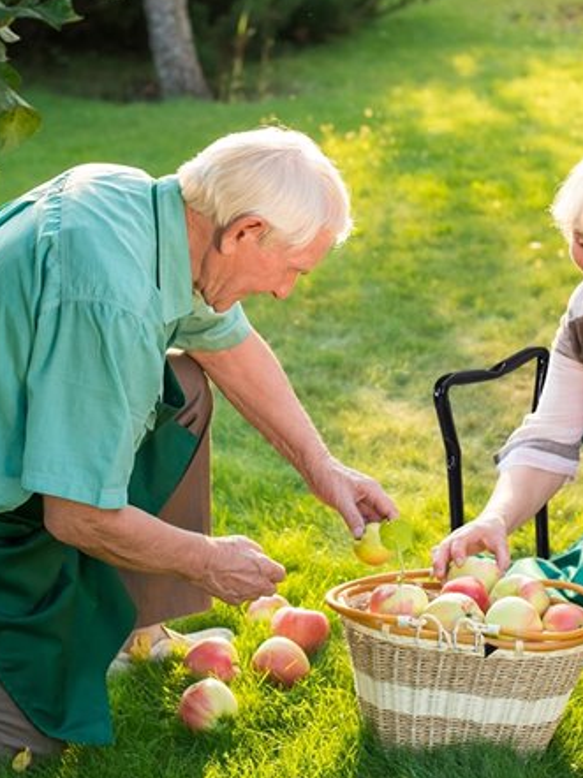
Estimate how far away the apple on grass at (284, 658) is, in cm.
366.4
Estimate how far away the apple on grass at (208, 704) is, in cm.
346.3
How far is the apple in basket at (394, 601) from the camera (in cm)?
327.1
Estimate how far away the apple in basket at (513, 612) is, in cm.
323.4
